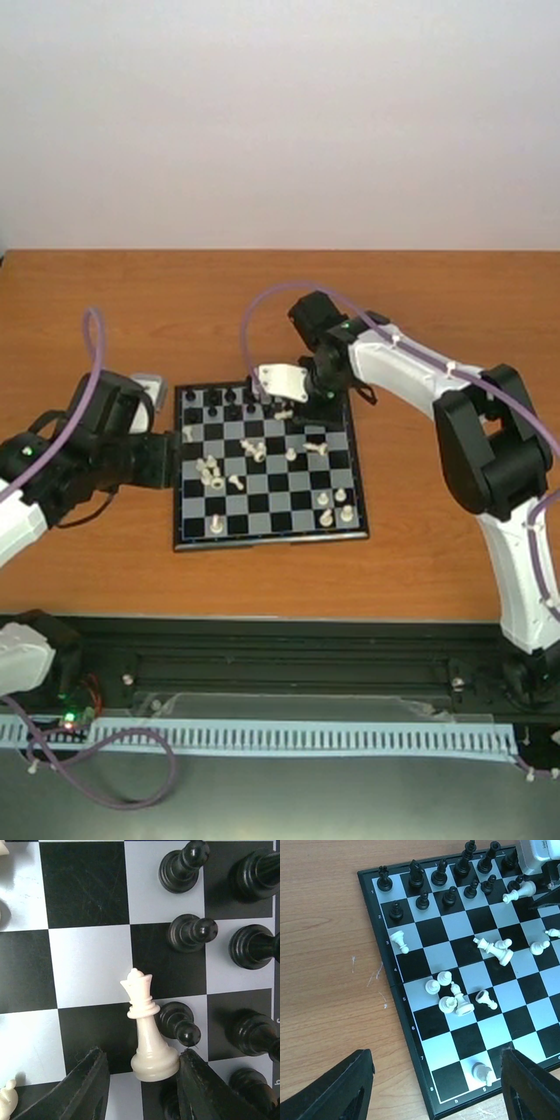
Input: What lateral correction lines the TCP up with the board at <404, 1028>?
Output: left by 3.4 centimeters
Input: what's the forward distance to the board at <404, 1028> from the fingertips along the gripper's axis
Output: ~12.3 centimeters
